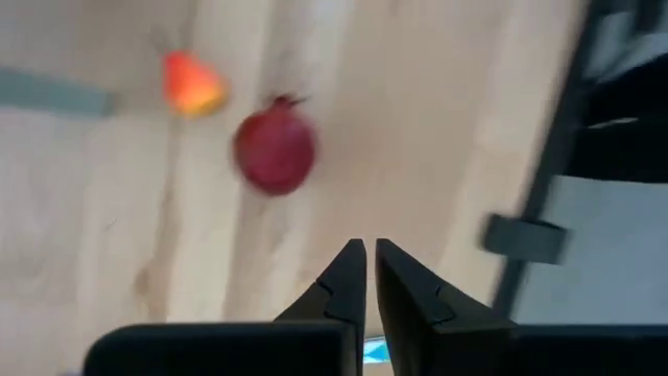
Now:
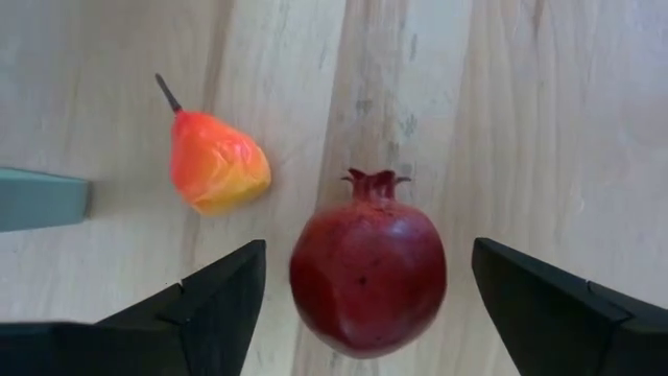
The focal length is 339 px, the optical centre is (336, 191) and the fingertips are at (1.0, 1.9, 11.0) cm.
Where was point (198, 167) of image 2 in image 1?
[181, 86]
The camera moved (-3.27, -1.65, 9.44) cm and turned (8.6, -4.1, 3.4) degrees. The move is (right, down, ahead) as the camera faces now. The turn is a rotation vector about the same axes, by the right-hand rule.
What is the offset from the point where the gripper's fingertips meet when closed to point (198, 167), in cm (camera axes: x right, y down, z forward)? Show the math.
Same point in image 1: (181, 86)
Lens distortion: small
With the camera's turn undone = (181, 86) rotated by (-8.6, 4.1, -3.4) degrees = (210, 150)
Parallax in y = 150 - 167 = -17 px
Pixels from centre = 150 - 191 = -41 px
Depth = (focal length * move down - pixels from centre * move ahead) / parallax = (339 * (-1.65) - (-41) * 9.44) / (-17) = (-559.35 - (-387.04)) / (-17) = -172.31 / (-17) = 10.1 cm
Right of the camera = (x - centre x) * depth / focal length = (198 - 336) * 10.1 / 339 = -4.1 cm
Down from the camera = (y - centre y) * depth / focal length = (167 - 191) * 10.1 / 339 = -0.7 cm
From the fingertips = (right, down, depth) - fingertips = (-4.1, -0.7, 10.1) - (1.0, 1.9, 11.0) = (-5.1, -2.6, -0.9) cm
Would the fingertips close on that exact spot? no
